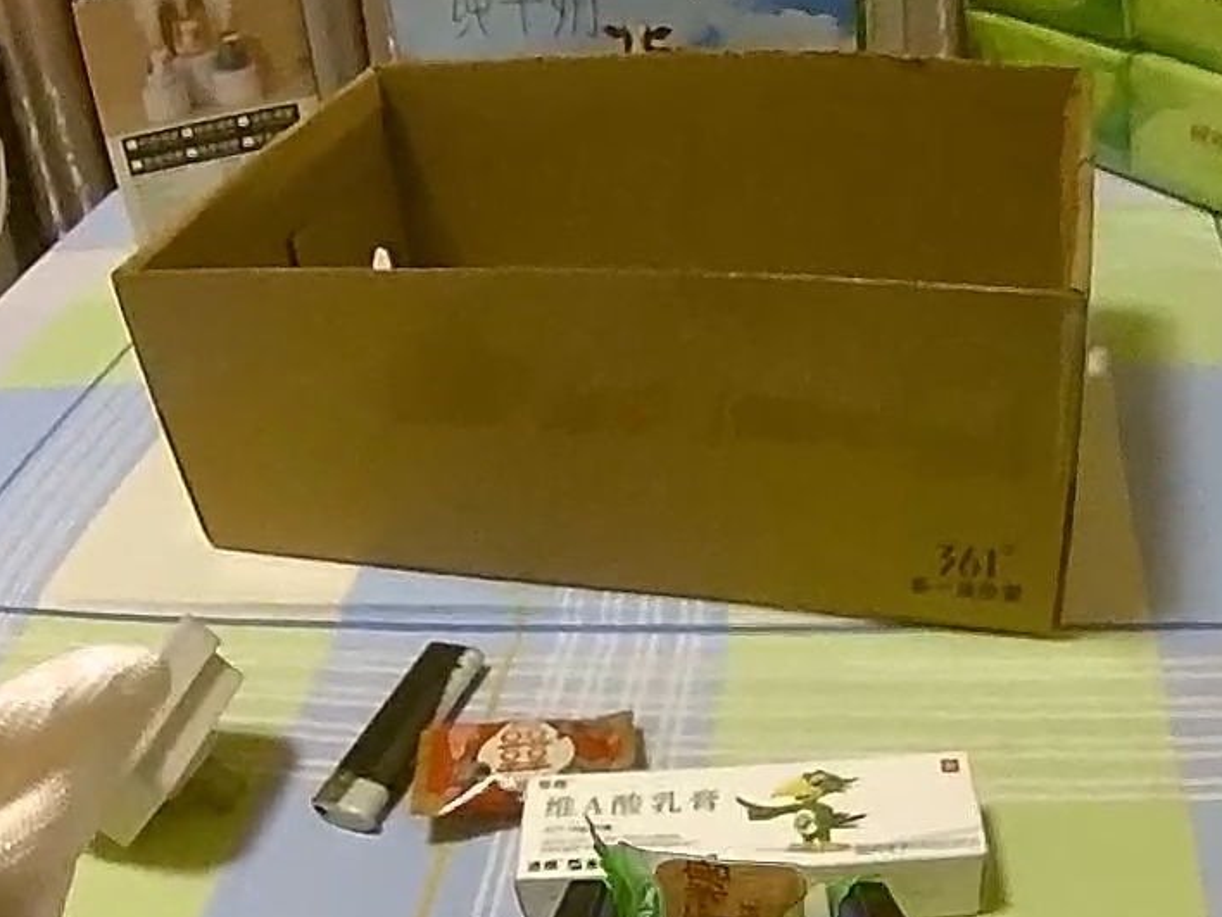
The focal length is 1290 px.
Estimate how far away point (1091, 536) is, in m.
0.47
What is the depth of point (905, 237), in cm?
56.7
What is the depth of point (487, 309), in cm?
39.1
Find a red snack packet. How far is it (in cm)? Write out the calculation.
Position in the image: (473, 777)
Endpoints: (415, 779), (637, 767)
Apparent size = sqrt((637 - 415)**2 + (779 - 767)**2) = 222 px
Actual size ~ 6.9 cm
Distance = focal length * actual size / apparent size = 1290 * 6.9 / 222 = 40.1 cm
